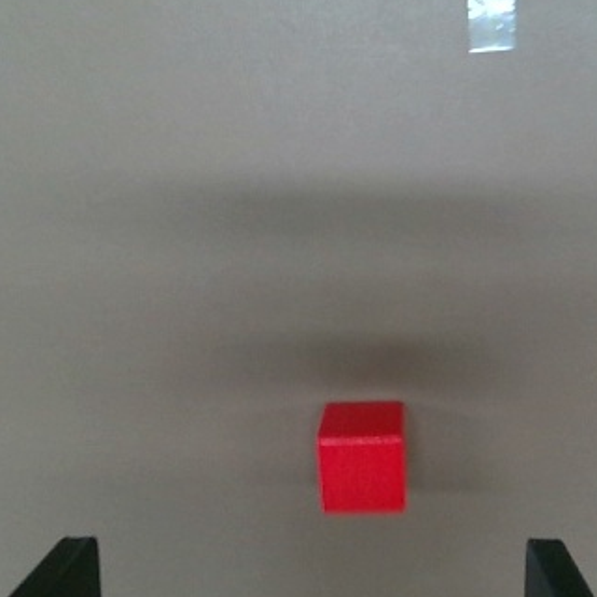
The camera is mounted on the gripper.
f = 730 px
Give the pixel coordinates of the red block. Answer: x=364, y=458
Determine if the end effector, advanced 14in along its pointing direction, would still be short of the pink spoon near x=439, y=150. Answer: The camera can't see the pink spoon from here.
